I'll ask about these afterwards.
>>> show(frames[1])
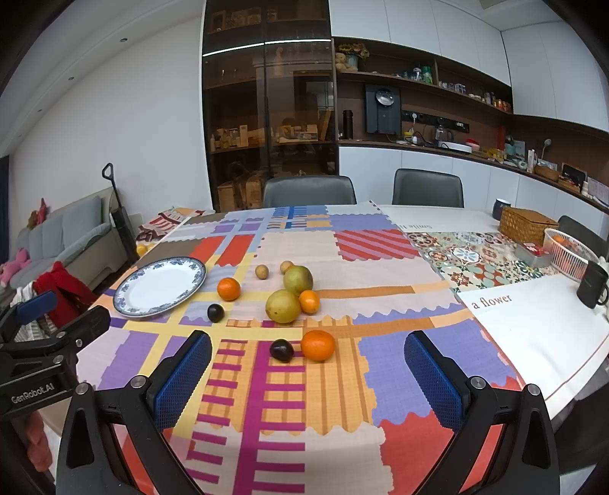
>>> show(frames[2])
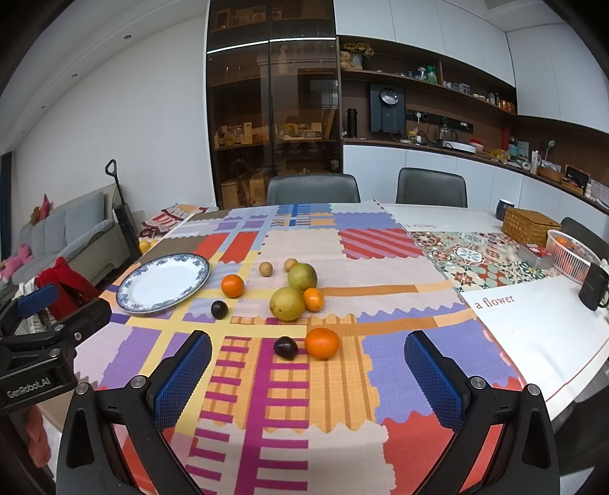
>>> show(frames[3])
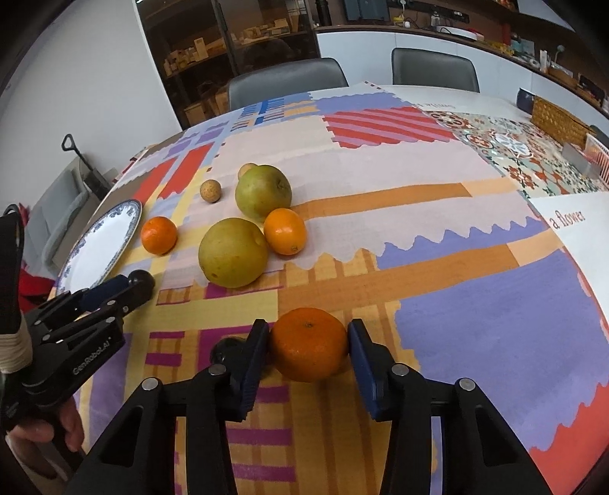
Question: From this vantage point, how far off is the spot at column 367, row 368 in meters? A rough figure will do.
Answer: 0.08

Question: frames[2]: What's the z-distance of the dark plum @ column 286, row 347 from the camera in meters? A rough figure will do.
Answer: 0.26

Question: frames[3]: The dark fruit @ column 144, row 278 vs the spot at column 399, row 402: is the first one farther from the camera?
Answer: yep

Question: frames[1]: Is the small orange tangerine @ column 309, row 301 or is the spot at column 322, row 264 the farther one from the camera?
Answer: spot at column 322, row 264

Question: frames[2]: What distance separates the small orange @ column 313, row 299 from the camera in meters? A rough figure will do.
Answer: 0.34

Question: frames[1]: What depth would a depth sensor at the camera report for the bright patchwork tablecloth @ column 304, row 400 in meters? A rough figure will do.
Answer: 0.22

